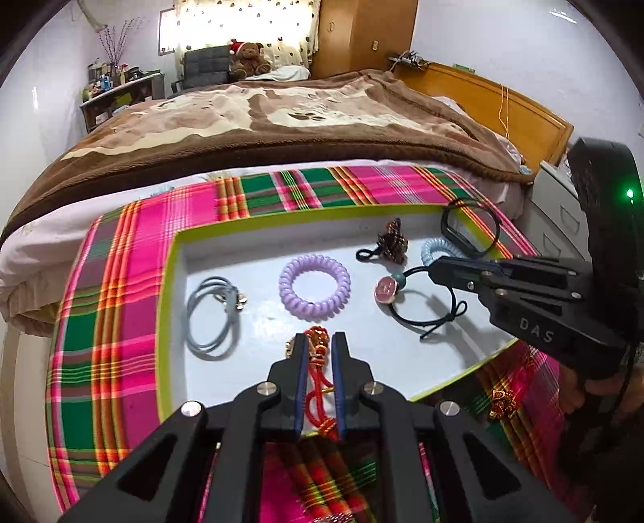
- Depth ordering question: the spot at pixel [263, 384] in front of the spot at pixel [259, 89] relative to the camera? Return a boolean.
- True
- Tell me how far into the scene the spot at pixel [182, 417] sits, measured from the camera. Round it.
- Around 6 centimeters.
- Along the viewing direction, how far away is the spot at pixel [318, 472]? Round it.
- Its depth is about 10 centimeters.
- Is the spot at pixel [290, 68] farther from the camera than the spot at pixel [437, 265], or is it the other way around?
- the spot at pixel [290, 68]
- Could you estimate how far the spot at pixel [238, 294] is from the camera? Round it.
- The camera is 17 centimeters from the spot at pixel [238, 294].
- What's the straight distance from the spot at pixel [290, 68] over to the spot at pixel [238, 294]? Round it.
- 246 centimeters or so.
